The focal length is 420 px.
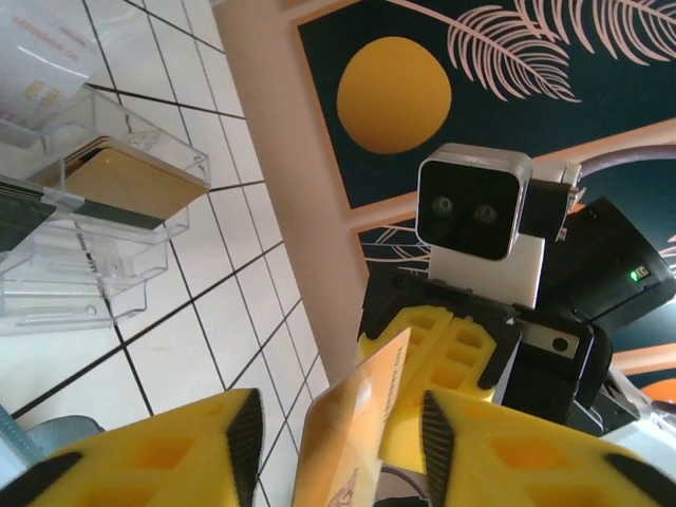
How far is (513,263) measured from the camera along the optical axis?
0.600 ft

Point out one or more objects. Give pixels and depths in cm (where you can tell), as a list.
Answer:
- clear plastic box [95, 254]
- card [354, 423]: 9.8 cm

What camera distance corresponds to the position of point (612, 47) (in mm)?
596

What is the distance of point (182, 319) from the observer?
379 mm

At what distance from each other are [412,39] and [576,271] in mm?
541

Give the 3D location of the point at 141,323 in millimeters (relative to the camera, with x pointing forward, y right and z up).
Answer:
(326, -153, -53)

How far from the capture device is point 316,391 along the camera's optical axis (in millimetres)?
655

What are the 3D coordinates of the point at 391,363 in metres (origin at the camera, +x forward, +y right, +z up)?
(0.112, 0.015, -0.029)

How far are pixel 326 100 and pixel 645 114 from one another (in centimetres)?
47.8

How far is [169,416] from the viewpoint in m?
0.076

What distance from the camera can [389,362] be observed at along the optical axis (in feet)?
0.361

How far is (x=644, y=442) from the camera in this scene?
0.958 feet

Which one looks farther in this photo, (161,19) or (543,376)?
(161,19)

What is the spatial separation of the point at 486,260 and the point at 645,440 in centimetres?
22.7

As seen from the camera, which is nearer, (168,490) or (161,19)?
(168,490)

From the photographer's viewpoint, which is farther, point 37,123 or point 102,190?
point 102,190

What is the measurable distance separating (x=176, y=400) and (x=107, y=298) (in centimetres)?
10.6

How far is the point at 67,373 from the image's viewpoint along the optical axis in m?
0.256
